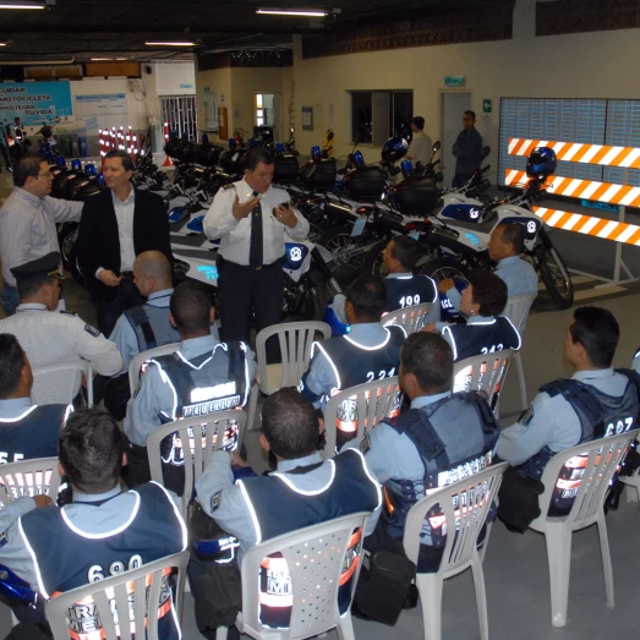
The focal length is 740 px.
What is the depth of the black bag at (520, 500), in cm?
251.4
